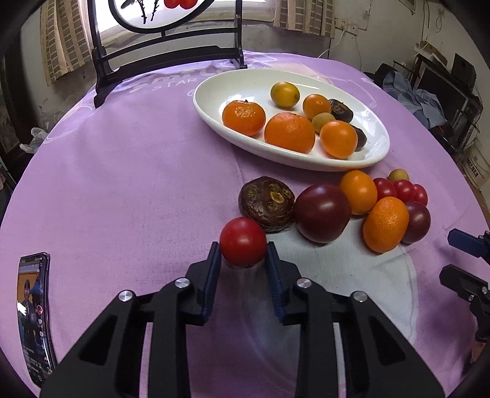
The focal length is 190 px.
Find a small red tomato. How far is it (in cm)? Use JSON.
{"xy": [243, 242], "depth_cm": 10.4}
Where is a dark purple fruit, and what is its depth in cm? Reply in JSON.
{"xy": [323, 213], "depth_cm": 10.9}
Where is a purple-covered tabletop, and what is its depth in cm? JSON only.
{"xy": [122, 184], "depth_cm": 15.7}
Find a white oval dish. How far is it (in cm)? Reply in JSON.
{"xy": [214, 92], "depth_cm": 22.3}
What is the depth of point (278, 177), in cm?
16.3
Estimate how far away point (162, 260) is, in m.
0.120
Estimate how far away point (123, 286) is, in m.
0.105
